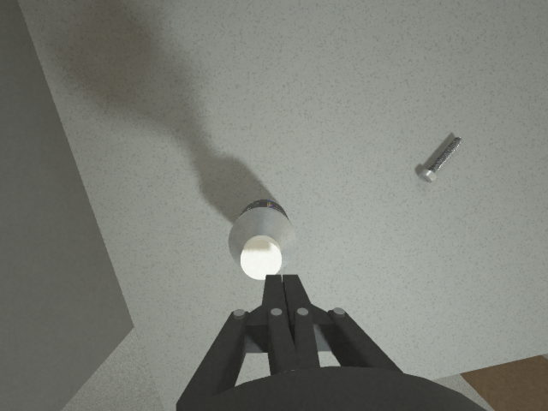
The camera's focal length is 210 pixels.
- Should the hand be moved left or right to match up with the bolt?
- Right!
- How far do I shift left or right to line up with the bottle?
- 1.2 cm to the left, more or less.
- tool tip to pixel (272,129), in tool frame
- 0.0 cm to the left, 12.3 cm up and 16.2 cm forward, relative to the hand.
